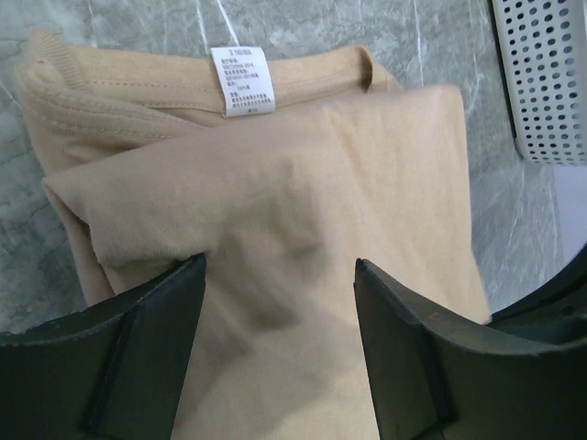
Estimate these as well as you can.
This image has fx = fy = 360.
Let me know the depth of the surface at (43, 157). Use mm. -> Roughly 118 millimeters from the viewpoint.
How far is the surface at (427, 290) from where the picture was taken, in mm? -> Looks like 236 millimeters.
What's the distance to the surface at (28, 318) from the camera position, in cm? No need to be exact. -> It's 12 centimeters away.
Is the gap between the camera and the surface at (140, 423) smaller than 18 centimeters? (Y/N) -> Y
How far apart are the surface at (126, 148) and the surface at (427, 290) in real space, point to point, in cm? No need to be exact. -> About 20 centimeters apart.
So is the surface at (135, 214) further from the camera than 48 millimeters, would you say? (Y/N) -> Y
